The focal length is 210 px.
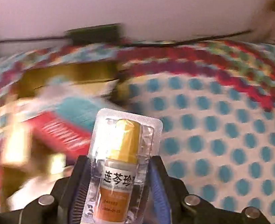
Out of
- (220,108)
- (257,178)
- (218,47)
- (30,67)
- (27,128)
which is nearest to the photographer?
(27,128)

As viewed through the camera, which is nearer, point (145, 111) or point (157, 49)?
point (145, 111)

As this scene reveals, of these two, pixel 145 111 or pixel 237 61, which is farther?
pixel 237 61

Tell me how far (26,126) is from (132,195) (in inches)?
5.71

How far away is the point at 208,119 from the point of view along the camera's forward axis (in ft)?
0.942

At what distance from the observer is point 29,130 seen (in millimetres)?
213

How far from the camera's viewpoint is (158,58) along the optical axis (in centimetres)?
33.7

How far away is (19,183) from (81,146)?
0.372 feet

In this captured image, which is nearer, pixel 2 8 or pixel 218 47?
pixel 2 8

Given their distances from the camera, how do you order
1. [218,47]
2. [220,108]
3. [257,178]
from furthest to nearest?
[218,47] > [220,108] > [257,178]

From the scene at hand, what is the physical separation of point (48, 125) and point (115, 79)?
0.104m

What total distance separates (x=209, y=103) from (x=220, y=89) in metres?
0.035

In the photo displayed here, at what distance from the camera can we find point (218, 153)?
0.263 m

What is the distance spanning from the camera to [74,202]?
7.6 centimetres

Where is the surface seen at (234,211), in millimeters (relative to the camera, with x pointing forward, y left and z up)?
(226, -130, -129)

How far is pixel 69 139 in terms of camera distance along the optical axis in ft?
0.663

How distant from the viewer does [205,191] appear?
240 mm

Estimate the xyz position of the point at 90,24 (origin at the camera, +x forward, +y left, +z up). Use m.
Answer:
(0.331, 0.081, 0.154)

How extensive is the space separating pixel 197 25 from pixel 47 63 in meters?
0.282

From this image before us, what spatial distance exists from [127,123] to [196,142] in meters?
0.178

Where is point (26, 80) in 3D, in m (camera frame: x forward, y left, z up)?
(0.262, 0.160, 0.044)

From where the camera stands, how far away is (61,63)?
1.077ft

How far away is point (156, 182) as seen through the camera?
97 millimetres
